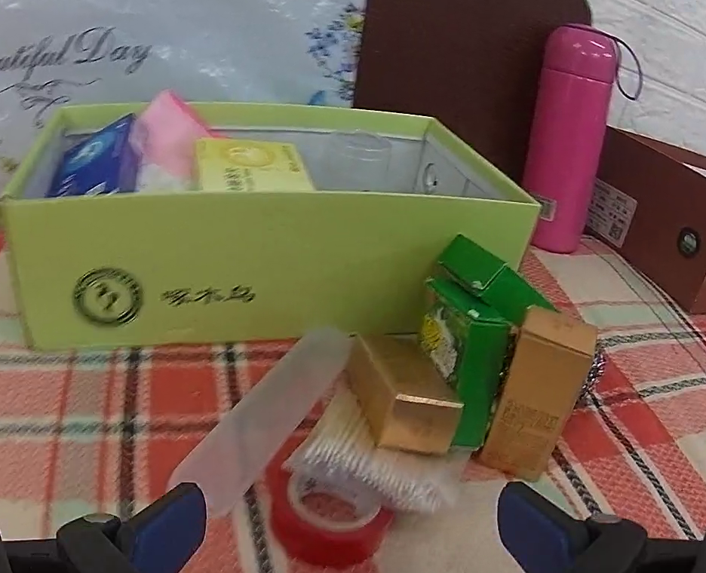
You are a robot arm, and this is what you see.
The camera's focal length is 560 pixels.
Query: Compare the depth of the spot at pixel [205, 385] and the spot at pixel [468, 555]; which is closer to the camera?
Result: The spot at pixel [468, 555].
Query: what is distance of the spot at pixel [565, 383] to the camera
(in cm)
Result: About 21.3 cm.
Query: How far is the spot at pixel [210, 77] from me, looking through this camera in cm?
Result: About 38.1 cm.
Query: At what distance from the camera does the spot at pixel [399, 469] appear in cm?
Result: About 20.4 cm.
Query: I'm trying to figure out if the spot at pixel [179, 29] or the spot at pixel [96, 366] is closer to the camera. Which?
Result: The spot at pixel [96, 366].
Query: Please estimate how far the spot at pixel [468, 555] lies from the spot at pixel [399, 469]. (in cm)
Result: About 4.7 cm.
